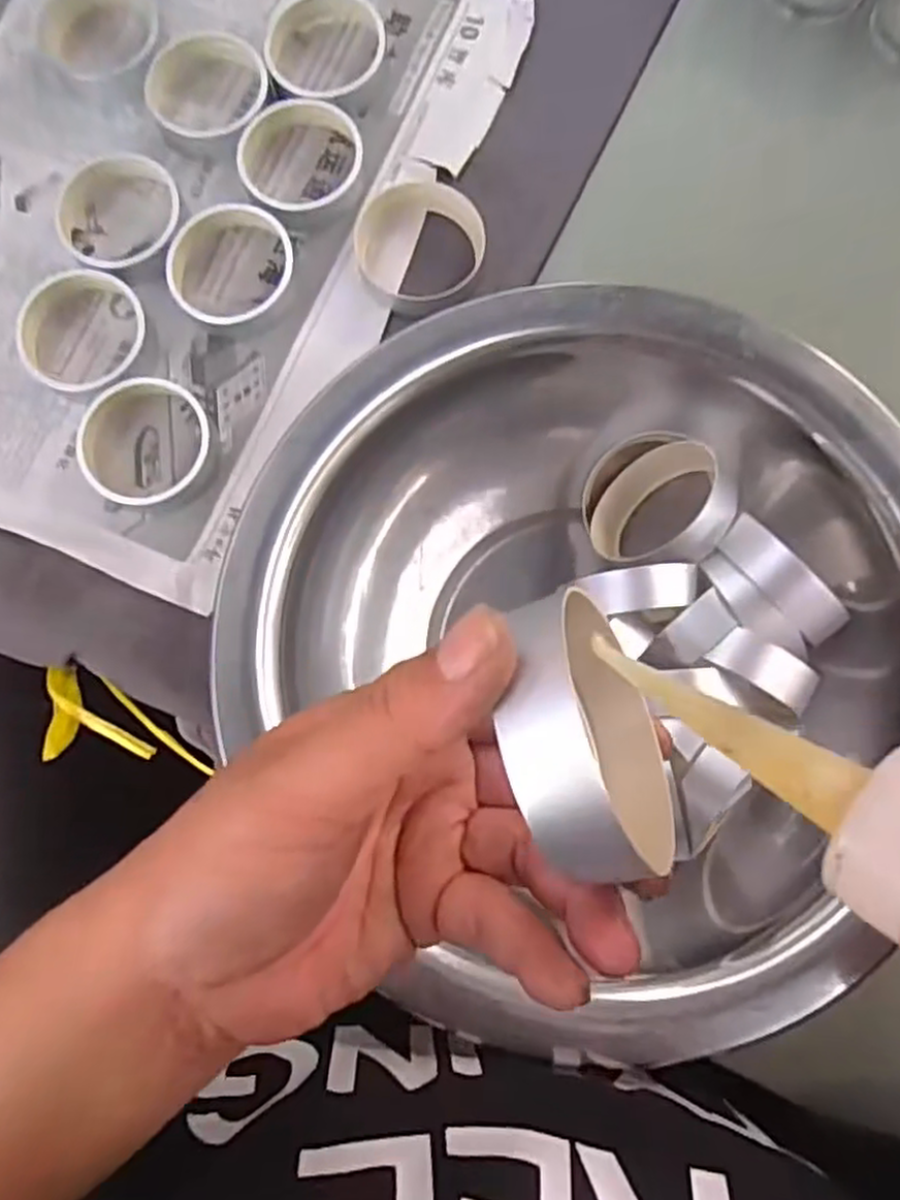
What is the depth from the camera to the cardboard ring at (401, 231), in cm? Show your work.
Edges: (421, 179), (421, 316)
Real span across the line of sight ≈ 7.1 cm
Apparent span = 316 − 179 = 137 px
Focal length ≈ 750 px
Distance = focal length × real span ÷ apparent span = 750 × 7.1 ÷ 137 = 38.9 cm
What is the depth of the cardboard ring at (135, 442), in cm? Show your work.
Edges: (74, 442), (212, 442)
Real span across the line of sight ≈ 6.9 cm
Apparent span = 212 − 74 = 138 px
Distance = focal length × real span ÷ apparent span = 750 × 6.9 ÷ 138 = 37.5 cm
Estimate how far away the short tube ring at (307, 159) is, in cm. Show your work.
Edges: (236, 159), (362, 159)
Real span across the line of sight ≈ 6.6 cm
Apparent span = 362 − 236 = 126 px
Distance = focal length × real span ÷ apparent span = 750 × 6.6 ÷ 126 = 39.3 cm
